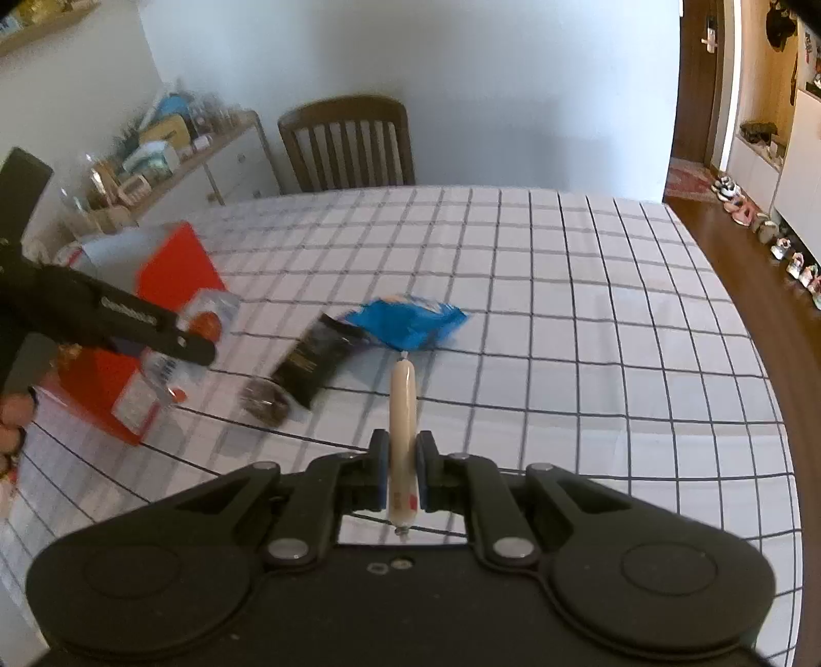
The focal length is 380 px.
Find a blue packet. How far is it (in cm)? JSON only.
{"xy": [406, 322], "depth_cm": 27.4}
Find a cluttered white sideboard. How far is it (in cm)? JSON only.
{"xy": [235, 170], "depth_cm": 94.7}
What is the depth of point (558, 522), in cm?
6.6
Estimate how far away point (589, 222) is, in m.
0.384
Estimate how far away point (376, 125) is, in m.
0.941
